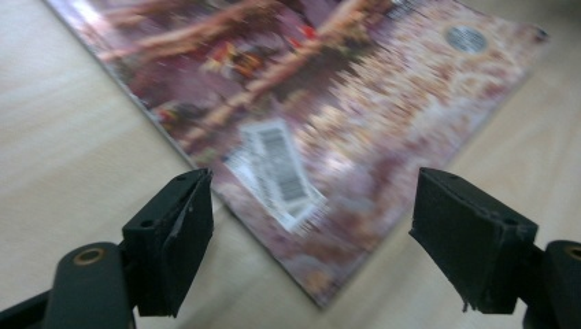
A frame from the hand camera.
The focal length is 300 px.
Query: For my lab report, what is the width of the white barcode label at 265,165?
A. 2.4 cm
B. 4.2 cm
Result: A.
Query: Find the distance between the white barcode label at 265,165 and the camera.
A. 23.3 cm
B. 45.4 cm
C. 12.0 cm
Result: C.
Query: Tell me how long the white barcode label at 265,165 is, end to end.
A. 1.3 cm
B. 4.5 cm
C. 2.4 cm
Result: B.
